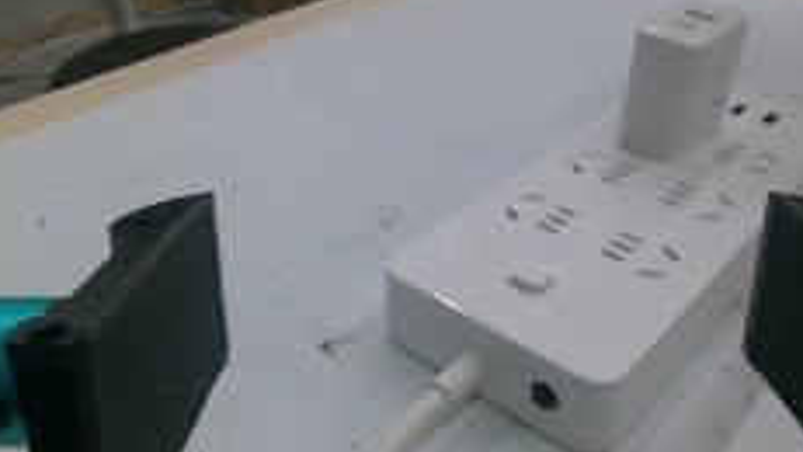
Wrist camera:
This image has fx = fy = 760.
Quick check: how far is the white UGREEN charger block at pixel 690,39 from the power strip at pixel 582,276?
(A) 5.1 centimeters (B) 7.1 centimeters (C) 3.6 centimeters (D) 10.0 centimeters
(D) 10.0 centimeters
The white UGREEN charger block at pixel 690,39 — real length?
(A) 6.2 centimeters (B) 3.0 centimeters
(A) 6.2 centimeters
